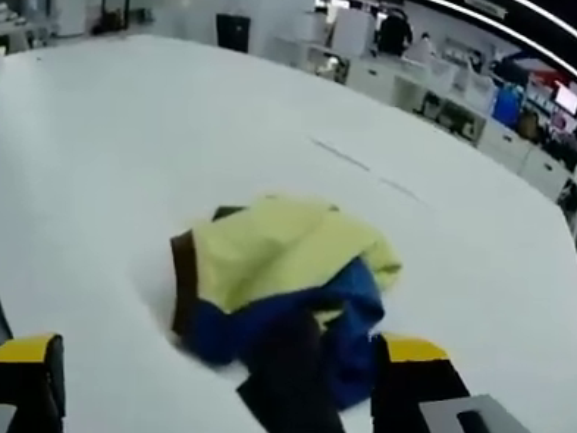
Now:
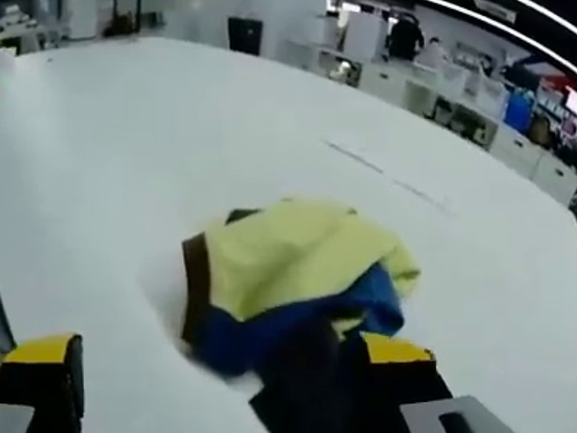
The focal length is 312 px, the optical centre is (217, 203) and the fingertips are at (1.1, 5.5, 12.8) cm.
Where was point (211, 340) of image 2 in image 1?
[200, 331]
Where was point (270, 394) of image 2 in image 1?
[256, 383]
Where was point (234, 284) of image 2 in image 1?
[220, 278]
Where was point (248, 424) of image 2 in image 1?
[235, 411]
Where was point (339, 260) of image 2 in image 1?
[320, 255]
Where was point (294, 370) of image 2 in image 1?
[277, 361]
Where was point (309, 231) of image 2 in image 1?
[291, 227]
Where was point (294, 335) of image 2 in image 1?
[276, 327]
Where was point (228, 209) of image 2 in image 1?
[214, 205]
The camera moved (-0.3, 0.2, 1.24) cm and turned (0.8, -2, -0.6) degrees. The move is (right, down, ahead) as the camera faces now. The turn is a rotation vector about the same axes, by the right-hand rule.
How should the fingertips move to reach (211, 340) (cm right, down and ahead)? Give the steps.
In image 1: (200, 331)
Lens distortion: small
With the camera's turn undone = (200, 331) rotated by (-0.8, 2, 0.6) degrees = (209, 336)
Shift in y = 336 − 340 = -4 px, too small to triangulate
Depth ≈ 21.0 cm
Right of the camera ≈ -0.4 cm
Down from the camera ≈ 9.9 cm
Offset = (right, down, depth) − fingertips = (-0.4, 9.9, 21.0) − (1.1, 5.5, 12.8) = (-1.5, 4.4, 8.2) cm
Between the fingers? no
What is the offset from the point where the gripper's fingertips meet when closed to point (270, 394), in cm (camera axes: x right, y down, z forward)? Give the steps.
In image 1: (256, 383)
Lens distortion: too large to triangulate
Depth ≈ 19.2 cm
Right of the camera ≈ 3.8 cm
Down from the camera ≈ 13.8 cm
Offset = (right, down, depth) − fingertips = (3.8, 13.8, 19.2) − (1.1, 5.5, 12.8) = (2.7, 8.3, 6.4) cm
Between the fingers? no
